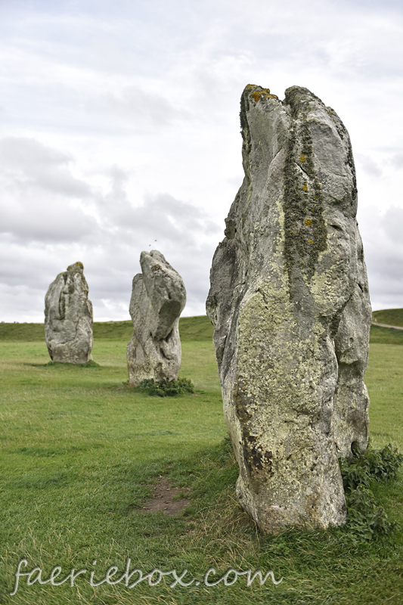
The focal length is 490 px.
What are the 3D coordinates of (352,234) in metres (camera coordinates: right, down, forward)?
(1.93, -0.88, 6.20)

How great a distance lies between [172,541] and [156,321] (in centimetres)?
1306

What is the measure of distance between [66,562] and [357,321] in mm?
5137

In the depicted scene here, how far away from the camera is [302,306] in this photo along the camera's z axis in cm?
582

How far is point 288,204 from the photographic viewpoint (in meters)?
6.05

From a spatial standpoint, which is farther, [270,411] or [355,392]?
[355,392]

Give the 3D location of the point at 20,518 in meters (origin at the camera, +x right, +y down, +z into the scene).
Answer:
(-2.58, 3.07, 6.90)

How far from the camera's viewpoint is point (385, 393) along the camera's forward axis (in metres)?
19.9

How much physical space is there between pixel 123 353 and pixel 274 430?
32.5 metres

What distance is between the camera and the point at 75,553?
5.80m

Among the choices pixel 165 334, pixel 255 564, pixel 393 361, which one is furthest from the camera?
pixel 393 361

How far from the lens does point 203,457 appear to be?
941cm

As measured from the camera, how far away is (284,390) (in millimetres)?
5656

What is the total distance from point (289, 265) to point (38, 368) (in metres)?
22.2

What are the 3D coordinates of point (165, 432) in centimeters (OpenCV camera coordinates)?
(-93, 334, 1244)

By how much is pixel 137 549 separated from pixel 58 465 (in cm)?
411

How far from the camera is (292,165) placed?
6133 mm

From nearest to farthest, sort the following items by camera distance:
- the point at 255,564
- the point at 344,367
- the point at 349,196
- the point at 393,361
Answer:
the point at 255,564 → the point at 349,196 → the point at 344,367 → the point at 393,361

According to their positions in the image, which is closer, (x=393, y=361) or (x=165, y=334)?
(x=165, y=334)

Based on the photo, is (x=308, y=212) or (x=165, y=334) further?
(x=165, y=334)

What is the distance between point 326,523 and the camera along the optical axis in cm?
557

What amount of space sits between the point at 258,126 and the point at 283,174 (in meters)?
1.26

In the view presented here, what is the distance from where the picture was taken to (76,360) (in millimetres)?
27031
